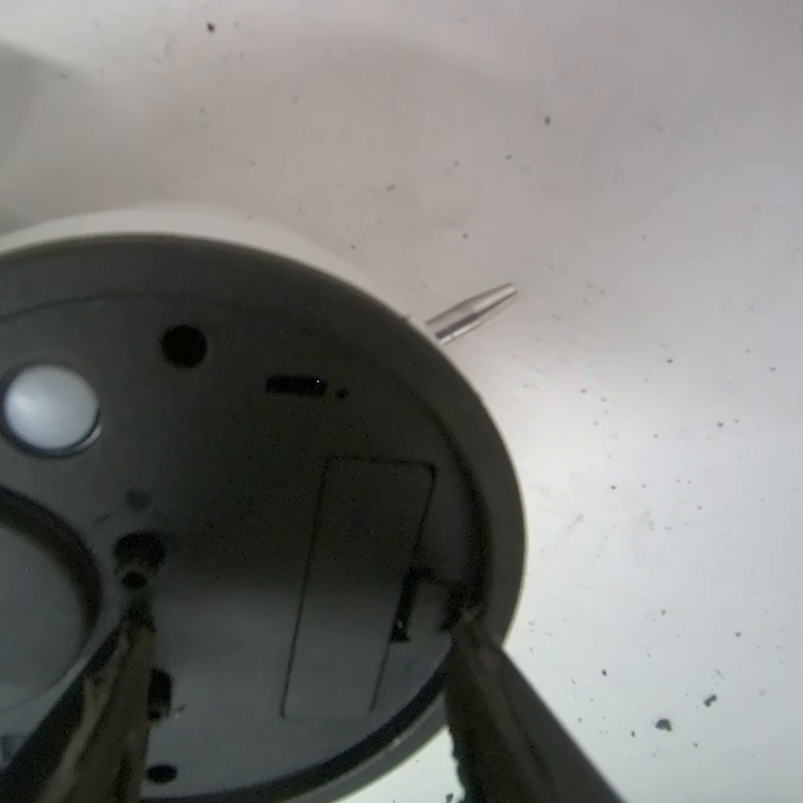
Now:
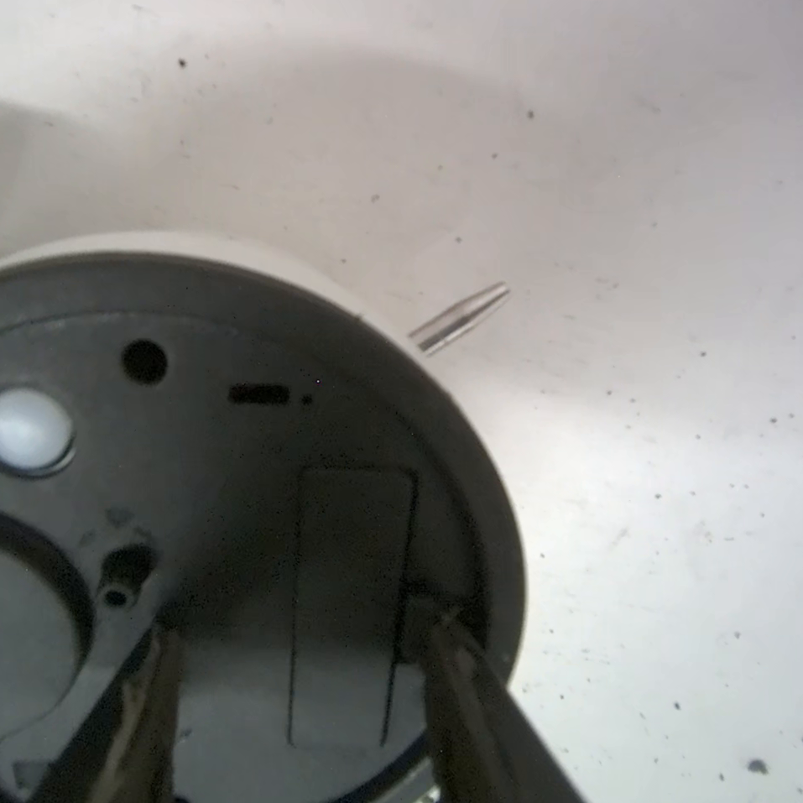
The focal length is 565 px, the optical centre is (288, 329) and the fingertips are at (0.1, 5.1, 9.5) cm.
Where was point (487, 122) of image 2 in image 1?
[505, 122]
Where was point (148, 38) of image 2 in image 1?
out of view
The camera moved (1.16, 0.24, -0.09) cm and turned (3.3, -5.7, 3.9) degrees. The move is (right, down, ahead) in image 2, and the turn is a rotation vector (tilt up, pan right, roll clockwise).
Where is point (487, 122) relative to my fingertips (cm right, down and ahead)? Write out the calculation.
Match in image 1: (505, 122)
Lens distortion: small
With the camera's turn undone = (505, 122) rotated by (-3.3, 5.7, -3.9) degrees = (553, 134)
Disparity in x = 553 - 487 = 66 px
Pixels from centre = 553 - 288 = 265 px
Depth = (focal length · move right - pixels from centre · move ahead) / disparity = (565 · 1.16 - 265 · (-0.09)) / 66 = (655.4 - (-23.85)) / 66 = 679.25 / 66 = 10.3 cm
Right of the camera ≈ 3.6 cm
Down from the camera ≈ -3.5 cm
From the fingertips = (right, down, depth) - fingertips = (3.6, -3.5, 10.3) - (0.1, 5.1, 9.5) = (3.5, -8.6, 0.8) cm
Between the fingers? no
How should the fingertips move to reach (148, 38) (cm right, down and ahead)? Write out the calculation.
Match in image 1: out of view, so can't triangulate
Estimated depth ≈ 9.3 cm
Right of the camera ≈ -2.3 cm
Down from the camera ≈ -4.5 cm
From the fingertips = (right, down, depth) - fingertips = (-2.3, -4.5, 9.3) - (0.1, 5.1, 9.5) = (-2.4, -9.6, -0.2) cm
Between the fingers? no
